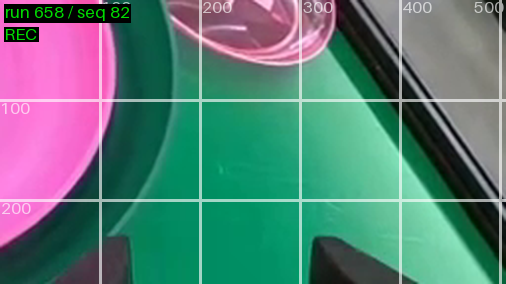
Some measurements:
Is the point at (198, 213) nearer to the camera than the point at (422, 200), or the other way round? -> point at (198, 213)
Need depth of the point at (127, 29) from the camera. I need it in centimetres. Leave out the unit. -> 26.2
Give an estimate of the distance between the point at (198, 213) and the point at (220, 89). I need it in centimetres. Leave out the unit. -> 7.8
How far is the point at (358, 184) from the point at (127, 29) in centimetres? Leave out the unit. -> 16.4
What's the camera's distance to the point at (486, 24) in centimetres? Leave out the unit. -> 265.5
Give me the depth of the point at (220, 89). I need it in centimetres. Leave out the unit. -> 34.1
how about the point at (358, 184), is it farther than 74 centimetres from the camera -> nope
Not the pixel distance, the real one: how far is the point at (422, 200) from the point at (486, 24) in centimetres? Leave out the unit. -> 245.0
